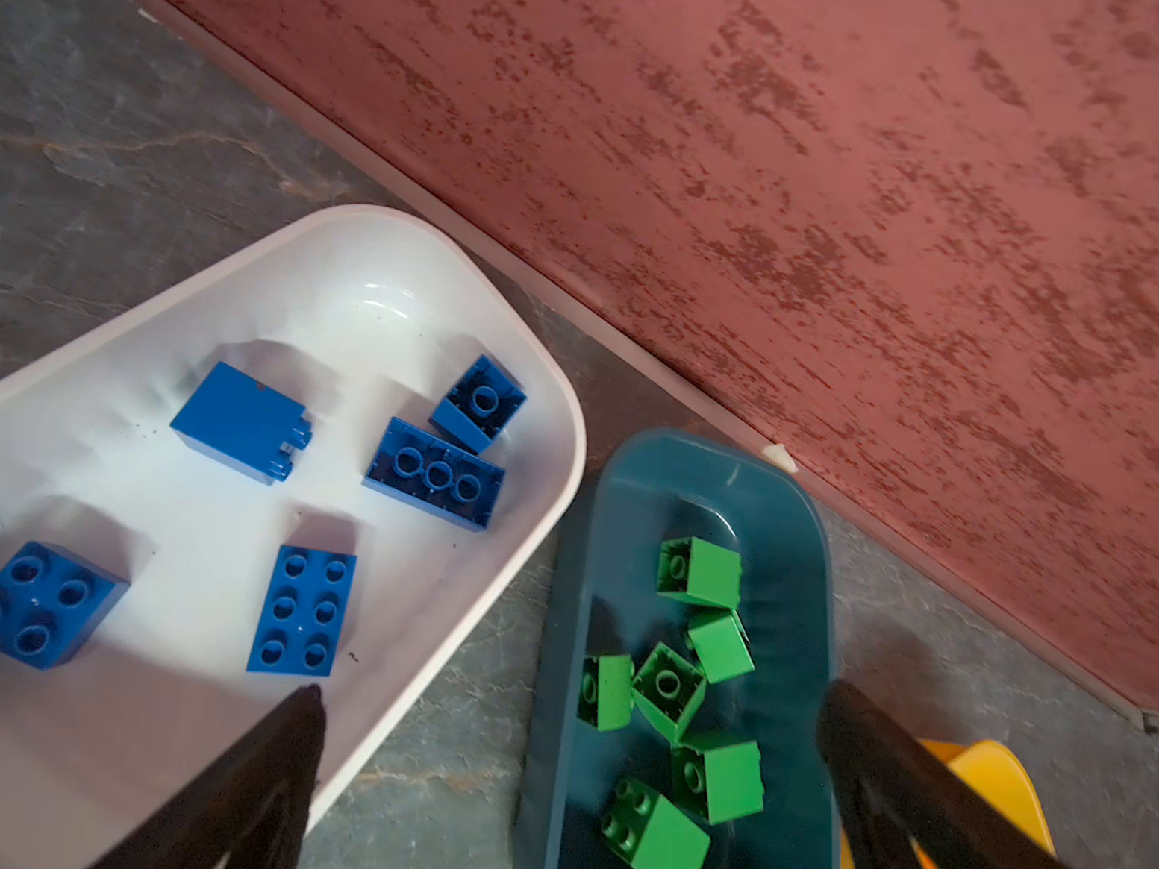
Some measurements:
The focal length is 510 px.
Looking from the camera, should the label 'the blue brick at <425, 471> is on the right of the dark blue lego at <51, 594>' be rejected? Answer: no
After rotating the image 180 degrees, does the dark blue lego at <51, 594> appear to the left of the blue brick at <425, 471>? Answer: no
